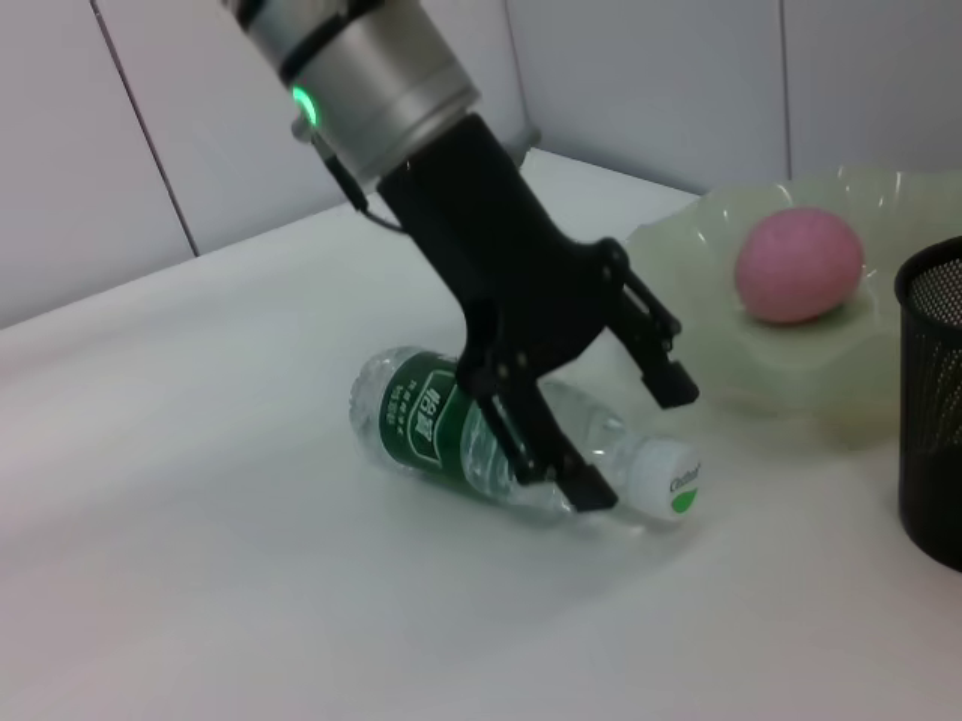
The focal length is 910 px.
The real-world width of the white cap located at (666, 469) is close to 30 millimeters.
